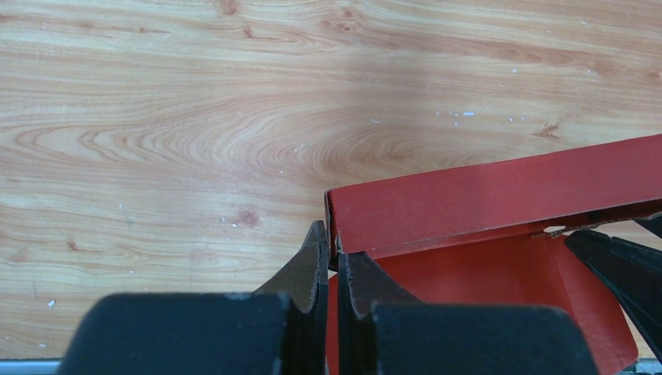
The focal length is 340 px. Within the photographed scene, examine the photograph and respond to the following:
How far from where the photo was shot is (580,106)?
290 millimetres

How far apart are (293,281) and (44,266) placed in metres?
0.270

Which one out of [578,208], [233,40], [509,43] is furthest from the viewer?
[509,43]

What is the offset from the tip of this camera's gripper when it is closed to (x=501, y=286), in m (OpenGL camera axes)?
(0.089, -0.033, -0.029)

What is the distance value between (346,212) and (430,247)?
93mm

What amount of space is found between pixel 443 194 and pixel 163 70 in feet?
0.764

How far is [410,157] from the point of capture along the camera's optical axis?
276 millimetres

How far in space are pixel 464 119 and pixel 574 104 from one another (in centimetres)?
10.1

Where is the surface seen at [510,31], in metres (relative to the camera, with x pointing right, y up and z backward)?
(0.144, 0.132, -0.278)

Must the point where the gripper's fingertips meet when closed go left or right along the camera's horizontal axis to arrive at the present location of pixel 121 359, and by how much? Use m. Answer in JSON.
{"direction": "left", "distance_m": 0.018}

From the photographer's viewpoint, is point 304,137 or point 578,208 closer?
point 578,208

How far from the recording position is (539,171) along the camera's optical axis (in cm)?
11.5

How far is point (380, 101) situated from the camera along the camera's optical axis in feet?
0.885

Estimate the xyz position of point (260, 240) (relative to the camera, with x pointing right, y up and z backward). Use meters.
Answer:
(-0.061, -0.039, -0.267)

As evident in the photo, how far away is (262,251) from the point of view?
0.268m

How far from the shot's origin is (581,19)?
0.284m

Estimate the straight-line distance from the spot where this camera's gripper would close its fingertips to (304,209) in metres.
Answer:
0.123

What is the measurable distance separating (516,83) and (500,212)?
0.220 metres

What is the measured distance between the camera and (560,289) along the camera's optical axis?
0.175m

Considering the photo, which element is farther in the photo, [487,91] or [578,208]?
[487,91]

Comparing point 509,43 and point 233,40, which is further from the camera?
point 509,43

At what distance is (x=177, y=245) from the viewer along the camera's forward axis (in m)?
0.261

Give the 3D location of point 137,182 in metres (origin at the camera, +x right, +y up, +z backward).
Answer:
(-0.151, 0.006, -0.254)

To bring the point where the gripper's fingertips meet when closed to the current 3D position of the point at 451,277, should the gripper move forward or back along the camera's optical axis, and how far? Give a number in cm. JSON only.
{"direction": "forward", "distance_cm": 3.1}

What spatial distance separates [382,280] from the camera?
0.087 m

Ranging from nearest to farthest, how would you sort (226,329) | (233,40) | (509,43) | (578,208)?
(226,329) → (578,208) → (233,40) → (509,43)

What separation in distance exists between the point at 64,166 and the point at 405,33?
0.279 m
